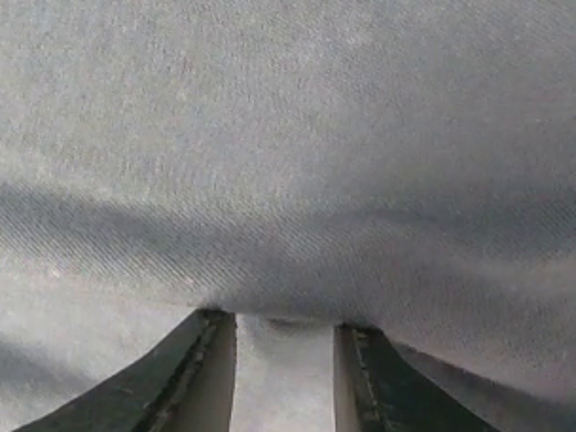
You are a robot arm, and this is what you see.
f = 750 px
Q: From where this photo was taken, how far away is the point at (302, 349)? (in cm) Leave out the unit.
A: 16.4
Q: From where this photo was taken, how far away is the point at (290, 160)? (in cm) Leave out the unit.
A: 13.1
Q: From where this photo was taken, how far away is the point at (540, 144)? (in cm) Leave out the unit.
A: 11.5
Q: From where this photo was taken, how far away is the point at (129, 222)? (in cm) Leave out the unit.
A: 15.3
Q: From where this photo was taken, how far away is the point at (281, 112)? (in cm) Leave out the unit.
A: 12.6
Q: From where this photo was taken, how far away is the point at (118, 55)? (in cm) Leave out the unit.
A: 13.0
